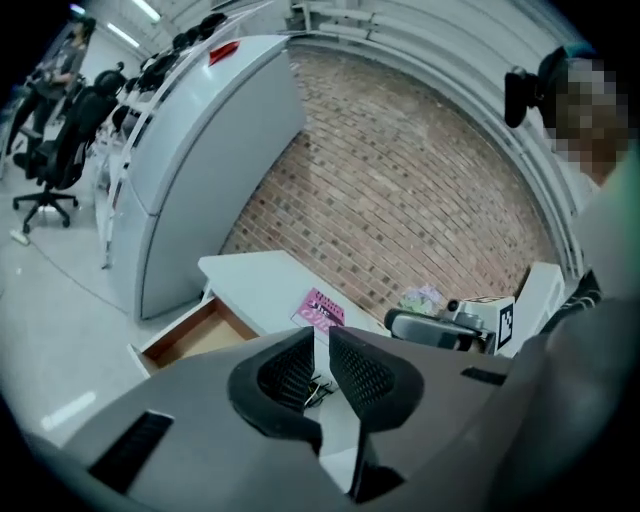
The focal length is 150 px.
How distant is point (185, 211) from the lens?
556 mm

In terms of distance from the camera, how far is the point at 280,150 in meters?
0.853

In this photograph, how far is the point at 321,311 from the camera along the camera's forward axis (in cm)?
49.7

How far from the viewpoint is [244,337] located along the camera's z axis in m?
0.476

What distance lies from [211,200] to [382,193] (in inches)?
38.99

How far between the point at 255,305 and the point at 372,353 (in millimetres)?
374

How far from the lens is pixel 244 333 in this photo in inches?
18.14

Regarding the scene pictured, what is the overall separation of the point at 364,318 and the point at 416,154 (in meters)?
1.135

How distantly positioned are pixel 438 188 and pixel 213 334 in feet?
4.720

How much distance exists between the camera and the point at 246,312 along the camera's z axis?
0.328 metres

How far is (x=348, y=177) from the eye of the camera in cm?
89.9

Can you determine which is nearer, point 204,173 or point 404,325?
point 404,325

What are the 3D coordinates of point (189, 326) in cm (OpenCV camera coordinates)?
(-43.7, 24.1, 37.8)

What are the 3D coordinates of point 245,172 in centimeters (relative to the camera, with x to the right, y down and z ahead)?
(-43.2, -46.7, 74.8)

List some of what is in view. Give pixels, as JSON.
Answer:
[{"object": "drawer", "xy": [185, 334]}]

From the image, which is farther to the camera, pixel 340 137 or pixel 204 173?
pixel 340 137

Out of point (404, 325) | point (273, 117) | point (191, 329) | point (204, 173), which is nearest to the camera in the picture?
point (404, 325)

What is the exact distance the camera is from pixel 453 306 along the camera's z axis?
0.161 m
